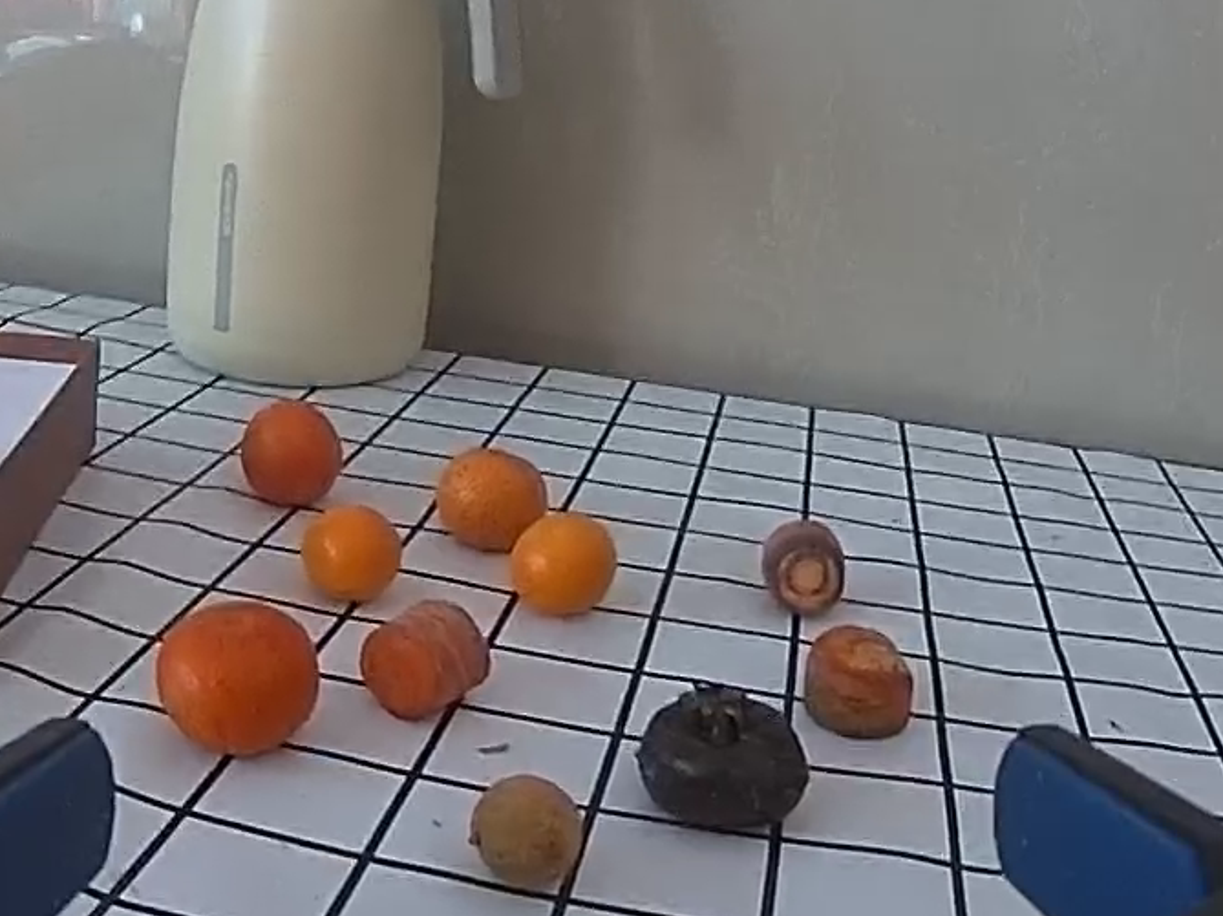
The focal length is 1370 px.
With axes x right, y down, z forward, give the vector in cm that goes from the camera to the jug. -12.0, -9.4, 63.4
